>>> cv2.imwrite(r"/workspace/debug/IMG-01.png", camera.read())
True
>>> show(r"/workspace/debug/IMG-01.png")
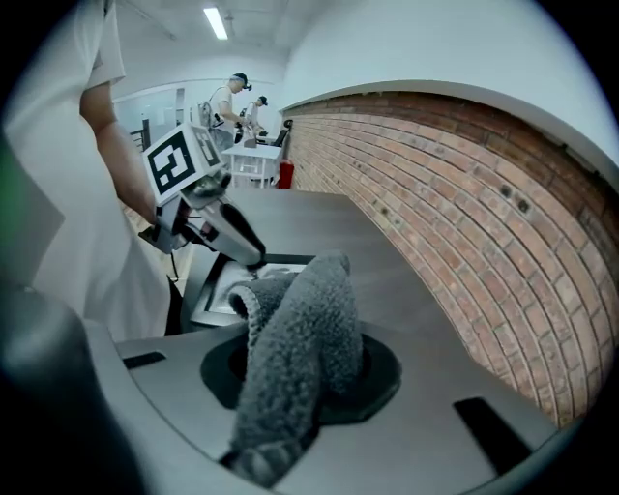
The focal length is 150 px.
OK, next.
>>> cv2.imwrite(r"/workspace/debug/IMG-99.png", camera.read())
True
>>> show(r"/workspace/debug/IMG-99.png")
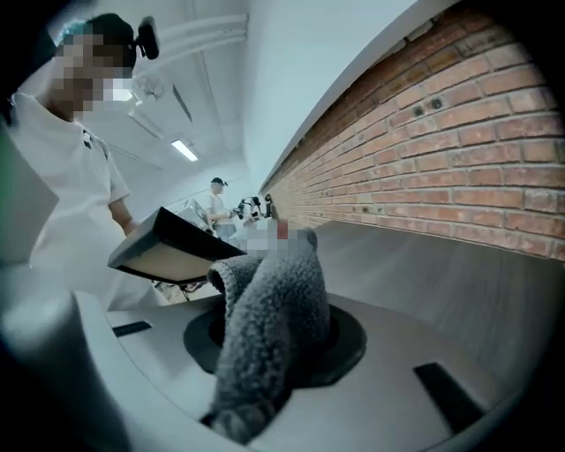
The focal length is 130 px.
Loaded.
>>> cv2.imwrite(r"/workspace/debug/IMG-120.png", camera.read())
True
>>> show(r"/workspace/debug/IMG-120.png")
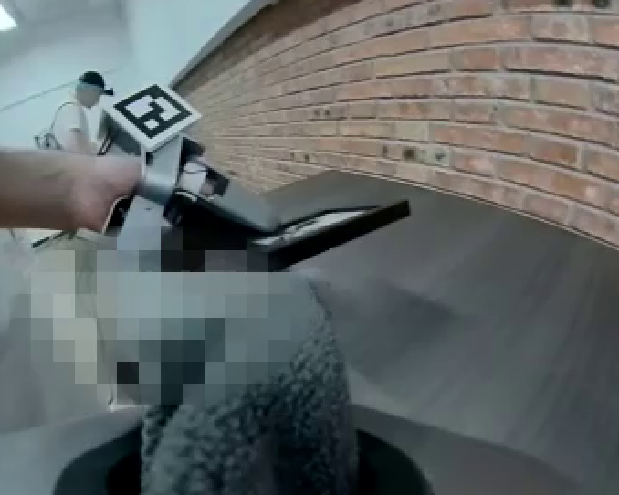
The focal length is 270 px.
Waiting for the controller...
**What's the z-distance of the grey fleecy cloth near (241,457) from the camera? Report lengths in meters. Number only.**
0.049

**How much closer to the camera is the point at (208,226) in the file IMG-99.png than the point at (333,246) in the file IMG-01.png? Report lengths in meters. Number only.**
0.273

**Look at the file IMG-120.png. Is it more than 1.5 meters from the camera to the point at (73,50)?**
Yes.

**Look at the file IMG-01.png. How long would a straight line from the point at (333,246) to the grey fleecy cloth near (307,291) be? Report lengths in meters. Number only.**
0.476

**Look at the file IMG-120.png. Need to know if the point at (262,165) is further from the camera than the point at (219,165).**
No.

